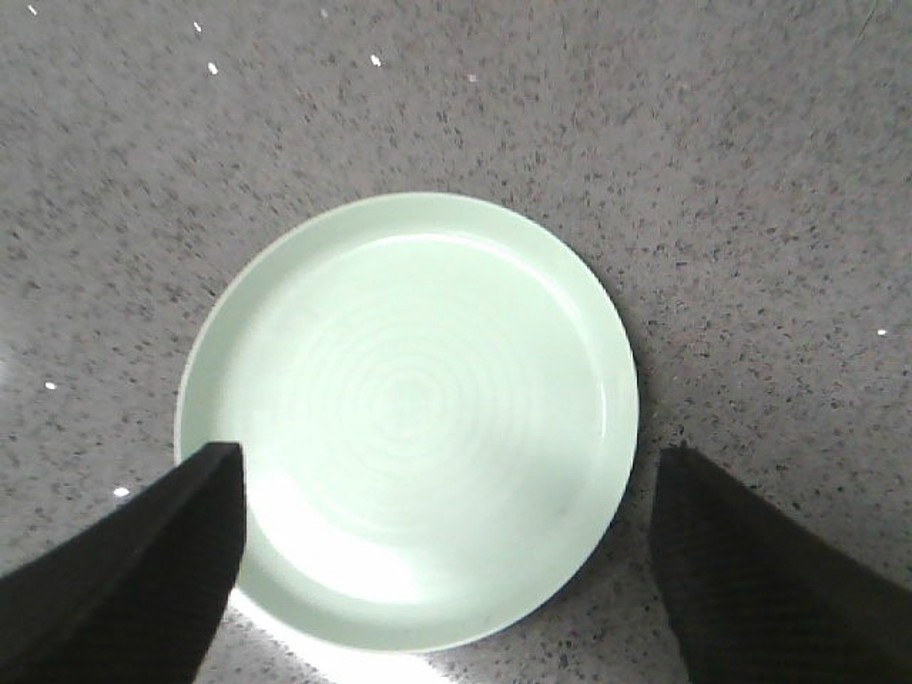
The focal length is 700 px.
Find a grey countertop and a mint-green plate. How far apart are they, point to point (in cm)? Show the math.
Grey countertop: pixel (743, 173), depth: about 32.1 cm
Mint-green plate: pixel (406, 421), depth: about 29.6 cm
Offset across the image: about 18.6 cm
Depth offset = 32.1 - 29.6 = 2.5 cm
Straight-line distance = sqrt(offset across the image^2 + depth offset^2) = sqrt(18.6^2 + 2.5^2) = 18.8 cm
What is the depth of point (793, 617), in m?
0.077
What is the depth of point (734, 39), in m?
0.348
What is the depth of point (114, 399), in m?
0.315
